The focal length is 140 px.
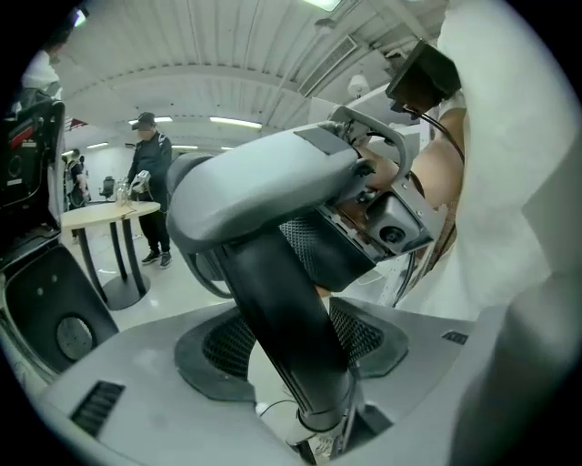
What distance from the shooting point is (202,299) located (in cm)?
97.2

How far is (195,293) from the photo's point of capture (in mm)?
1013

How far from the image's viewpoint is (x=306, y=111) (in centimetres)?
248.0

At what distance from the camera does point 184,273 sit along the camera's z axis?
1.221 meters

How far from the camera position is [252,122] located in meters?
2.573

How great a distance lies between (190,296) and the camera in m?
0.971

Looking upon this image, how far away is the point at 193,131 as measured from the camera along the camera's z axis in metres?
3.493
